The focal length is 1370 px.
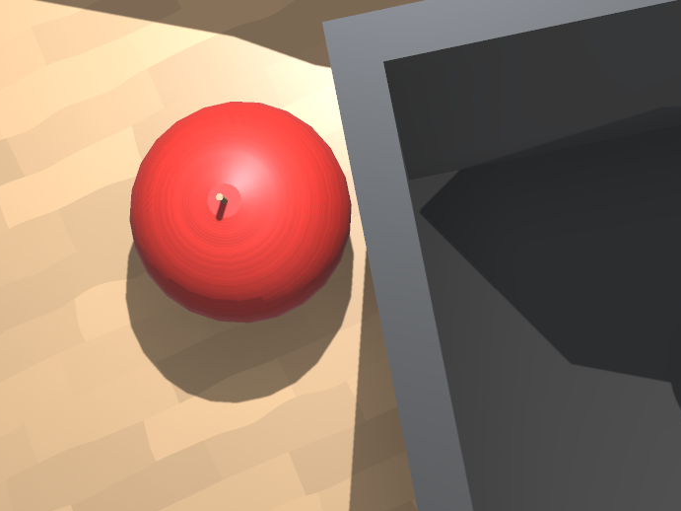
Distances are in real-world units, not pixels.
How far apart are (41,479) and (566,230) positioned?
233 mm

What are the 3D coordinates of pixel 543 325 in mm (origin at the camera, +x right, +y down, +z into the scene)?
(80, 27, 541)

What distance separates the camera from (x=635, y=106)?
474 millimetres

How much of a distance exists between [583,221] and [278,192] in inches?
5.25

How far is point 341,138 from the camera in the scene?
0.556 meters

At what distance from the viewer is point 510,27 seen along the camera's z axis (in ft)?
1.088

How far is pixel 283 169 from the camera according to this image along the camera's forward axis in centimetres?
48.4

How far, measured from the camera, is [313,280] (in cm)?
50.0

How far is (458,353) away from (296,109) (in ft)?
0.390

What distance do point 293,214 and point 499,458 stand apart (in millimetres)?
134

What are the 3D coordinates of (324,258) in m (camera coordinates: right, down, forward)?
(-0.006, 0.001, 0.497)

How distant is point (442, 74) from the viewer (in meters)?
0.362

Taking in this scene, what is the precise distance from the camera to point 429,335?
0.327 meters

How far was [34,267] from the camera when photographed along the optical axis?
1.842ft

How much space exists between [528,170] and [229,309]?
13.6cm

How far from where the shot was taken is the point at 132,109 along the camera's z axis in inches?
22.19

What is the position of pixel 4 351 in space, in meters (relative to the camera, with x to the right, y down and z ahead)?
(-0.137, 0.039, 0.560)
